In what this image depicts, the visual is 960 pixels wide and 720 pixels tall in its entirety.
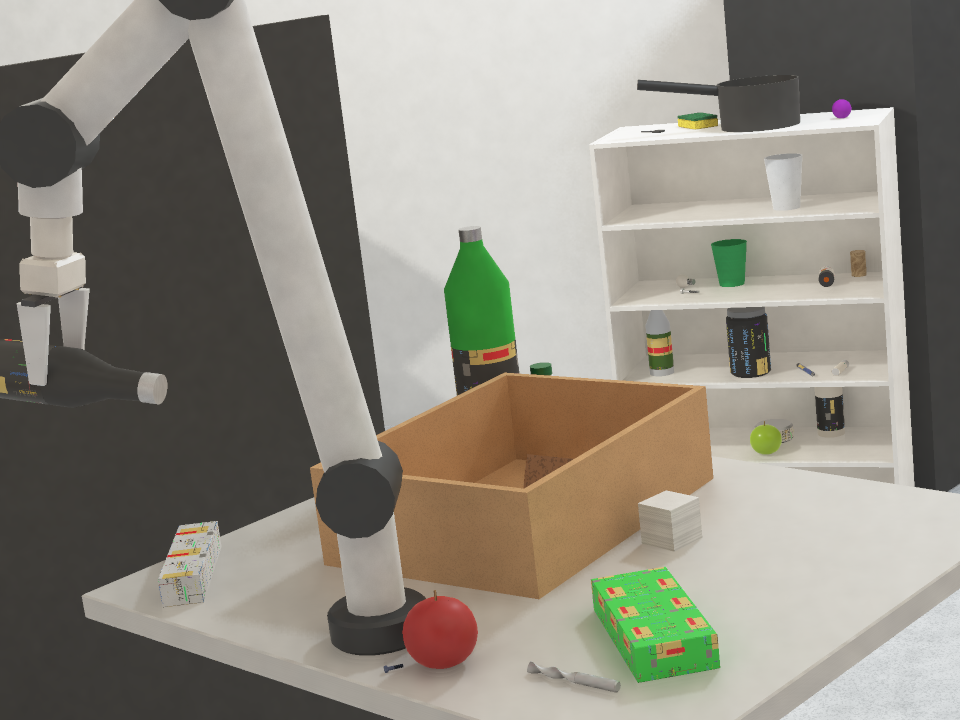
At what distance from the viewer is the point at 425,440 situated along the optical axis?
2112 millimetres

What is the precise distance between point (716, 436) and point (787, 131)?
0.775 meters

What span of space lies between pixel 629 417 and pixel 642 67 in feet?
7.962

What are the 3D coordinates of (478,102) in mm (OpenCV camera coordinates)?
(-4, -696, 4602)

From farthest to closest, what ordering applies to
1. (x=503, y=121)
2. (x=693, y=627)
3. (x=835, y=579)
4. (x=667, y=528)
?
(x=503, y=121)
(x=667, y=528)
(x=835, y=579)
(x=693, y=627)

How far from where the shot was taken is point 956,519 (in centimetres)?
189.2

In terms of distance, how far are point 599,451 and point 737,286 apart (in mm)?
1926

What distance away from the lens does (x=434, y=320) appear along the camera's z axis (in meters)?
4.824

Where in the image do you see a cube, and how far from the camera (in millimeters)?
(670, 520), 1889 millimeters

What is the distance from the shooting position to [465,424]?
217.9 centimetres

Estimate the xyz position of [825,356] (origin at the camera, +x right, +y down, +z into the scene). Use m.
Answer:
(0.767, -0.008, 3.779)

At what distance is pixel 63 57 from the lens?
7.150 feet

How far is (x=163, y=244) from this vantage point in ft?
7.605

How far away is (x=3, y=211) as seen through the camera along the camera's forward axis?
213.6 centimetres

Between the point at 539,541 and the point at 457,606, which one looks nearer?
the point at 457,606

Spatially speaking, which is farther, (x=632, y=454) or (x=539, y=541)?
(x=632, y=454)

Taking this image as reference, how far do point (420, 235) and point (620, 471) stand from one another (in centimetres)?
289.1

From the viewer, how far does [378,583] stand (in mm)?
1718
